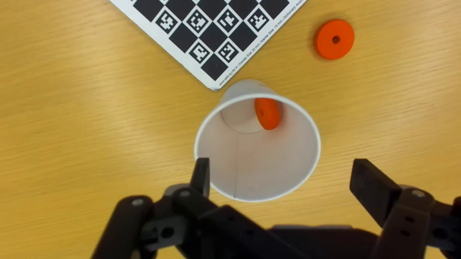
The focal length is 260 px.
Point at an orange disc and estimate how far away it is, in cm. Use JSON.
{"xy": [267, 114], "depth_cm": 26.1}
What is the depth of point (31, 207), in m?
0.346
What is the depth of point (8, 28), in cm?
25.8
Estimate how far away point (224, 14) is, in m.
0.243
